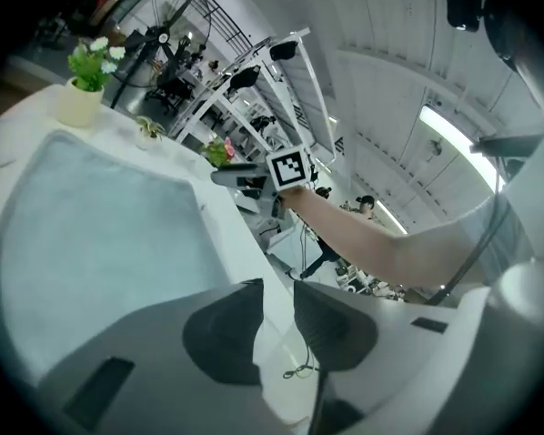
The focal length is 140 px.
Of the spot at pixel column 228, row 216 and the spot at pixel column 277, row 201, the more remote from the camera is the spot at pixel column 228, row 216.
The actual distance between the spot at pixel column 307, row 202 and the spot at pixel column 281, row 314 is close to 27.2 cm.
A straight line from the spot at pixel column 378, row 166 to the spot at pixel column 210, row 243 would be 396.5 cm long.
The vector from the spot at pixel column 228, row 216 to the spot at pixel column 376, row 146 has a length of 343.5 cm.
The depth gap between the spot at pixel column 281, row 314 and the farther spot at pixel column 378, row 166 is 247.6 cm.
